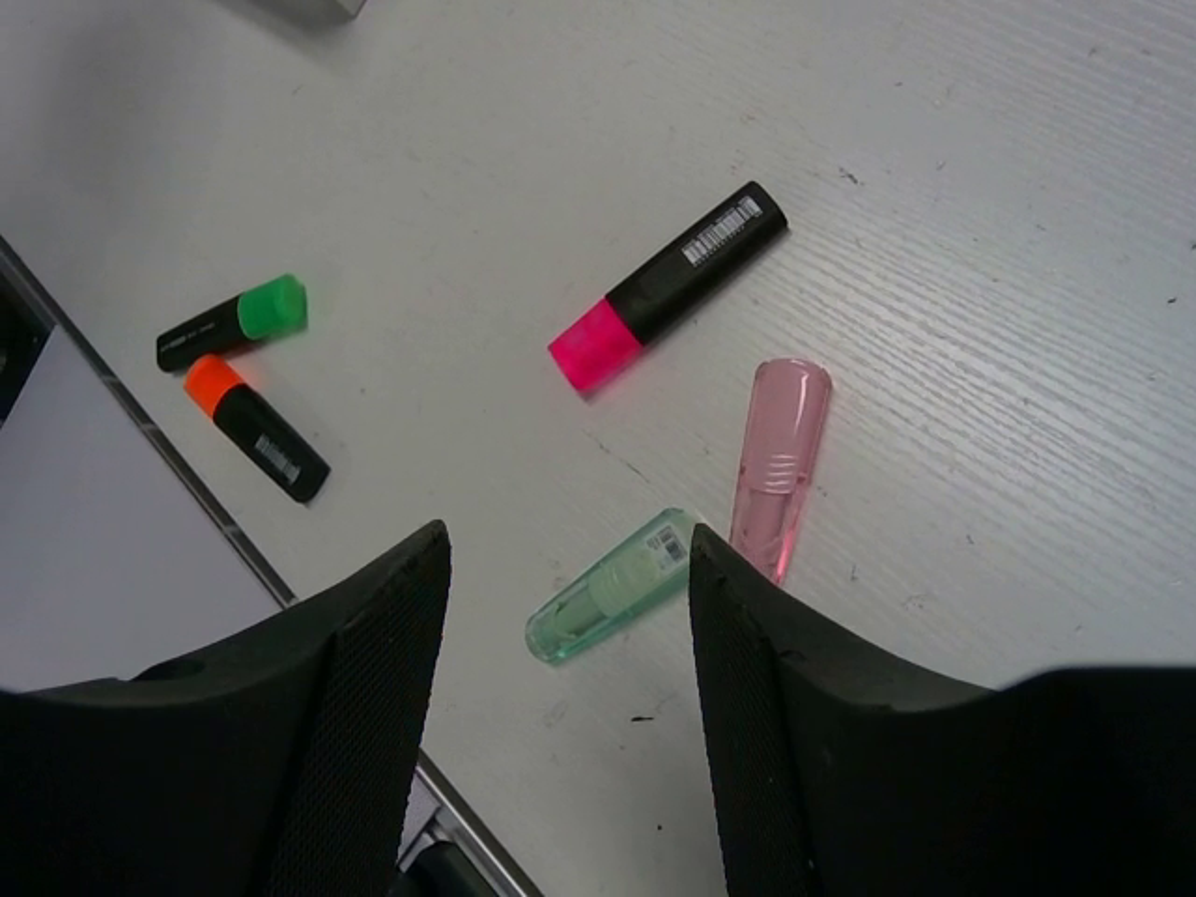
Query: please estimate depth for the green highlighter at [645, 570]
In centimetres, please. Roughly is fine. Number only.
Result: 27
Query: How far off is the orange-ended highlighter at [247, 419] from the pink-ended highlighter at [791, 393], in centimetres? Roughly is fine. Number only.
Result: 27
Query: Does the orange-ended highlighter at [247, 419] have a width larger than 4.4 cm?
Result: Nope.
